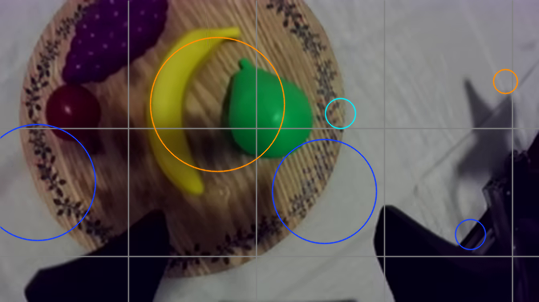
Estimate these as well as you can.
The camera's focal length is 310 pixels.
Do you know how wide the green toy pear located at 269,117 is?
Best guess: 76 millimetres.
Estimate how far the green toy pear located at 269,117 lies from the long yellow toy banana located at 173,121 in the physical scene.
I'd say 78 millimetres.
